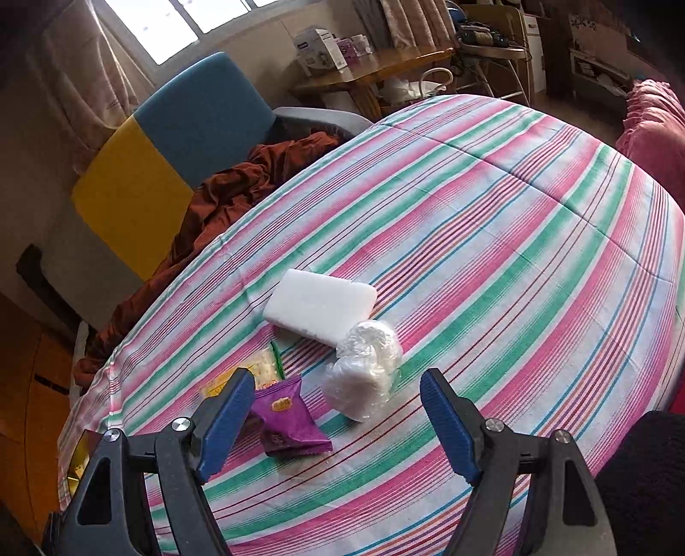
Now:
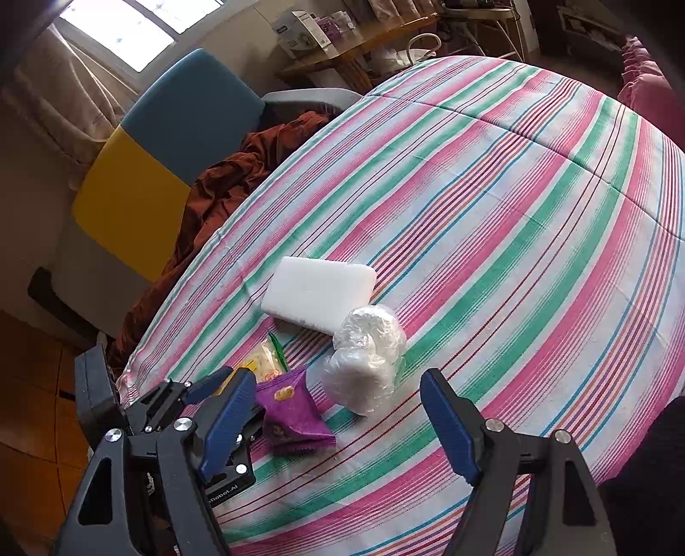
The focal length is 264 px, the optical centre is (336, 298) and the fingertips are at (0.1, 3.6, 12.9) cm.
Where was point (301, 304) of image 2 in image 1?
[304, 315]
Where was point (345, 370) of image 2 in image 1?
[348, 376]
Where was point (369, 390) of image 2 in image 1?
[368, 397]
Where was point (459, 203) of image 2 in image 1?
[457, 237]
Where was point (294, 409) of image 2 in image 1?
[292, 419]
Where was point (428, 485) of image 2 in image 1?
[417, 489]
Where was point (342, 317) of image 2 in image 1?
[346, 329]
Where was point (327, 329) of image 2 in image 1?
[328, 340]
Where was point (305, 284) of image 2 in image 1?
[309, 297]
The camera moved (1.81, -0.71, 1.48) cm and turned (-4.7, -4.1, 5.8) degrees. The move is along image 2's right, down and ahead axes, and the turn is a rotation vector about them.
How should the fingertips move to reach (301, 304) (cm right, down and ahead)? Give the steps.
Same point in image 1: (304, 315)
Lens distortion: small
Without the rotation = (304, 315) rotated by (4.7, 4.1, -5.8) degrees = (324, 295)
Shift in x = 324 - 301 = 23 px
Pixels from centre = 324 - 336 = -12 px
Depth = (focal length × move right - pixels from centre × move ahead) / shift = (264 × 1.81 - (-12) × 1.48) / 23 = (477.84 - (-17.76)) / 23 = 495.6 / 23 = 21.5 cm
Right of the camera = (x - centre x) × depth / focal length = (301 - 336) × 21.5 / 264 = -2.9 cm
Down from the camera = (y - centre y) × depth / focal length = (304 - 298) × 21.5 / 264 = 0.5 cm
Offset = (right, down, depth) - fingertips = (-2.9, 0.5, 21.5) - (0.1, 3.6, 12.9) = (-3.0, -3.1, 8.6) cm
Between the fingers? no
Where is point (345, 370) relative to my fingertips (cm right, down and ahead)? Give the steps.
Same point in image 1: (348, 376)
Lens distortion: small
Without the rotation = (348, 376) rotated by (4.7, 4.1, -5.8) degrees = (373, 351)
Shift in x = 373 - 345 = 28 px
Pixels from centre = 373 - 336 = 37 px
Depth = (focal length × move right - pixels from centre × move ahead) / shift = (264 × 1.81 - 37 × 1.48) / 28 = (477.84 - 54.76) / 28 = 423.08 / 28 = 15.1 cm
Right of the camera = (x - centre x) × depth / focal length = (345 - 336) × 15.1 / 264 = 0.5 cm
Down from the camera = (y - centre y) × depth / focal length = (370 - 298) × 15.1 / 264 = 4.1 cm
Offset = (right, down, depth) - fingertips = (0.5, 4.1, 15.1) - (0.1, 3.6, 12.9) = (0.4, 0.5, 2.2) cm
Between the fingers? no
